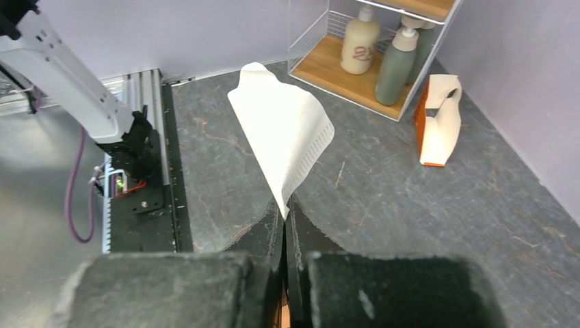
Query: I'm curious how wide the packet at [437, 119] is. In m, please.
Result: Around 0.095 m, I'd say.
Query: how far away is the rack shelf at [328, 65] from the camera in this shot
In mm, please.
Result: Depth: 769 mm.
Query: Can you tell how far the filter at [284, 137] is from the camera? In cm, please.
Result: The depth is 11.7 cm.
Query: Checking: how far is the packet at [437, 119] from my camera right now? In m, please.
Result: Depth: 0.595 m.
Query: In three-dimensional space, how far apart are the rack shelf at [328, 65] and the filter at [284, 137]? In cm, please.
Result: ~70.6 cm
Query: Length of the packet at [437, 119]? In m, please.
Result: My estimate is 0.187 m.
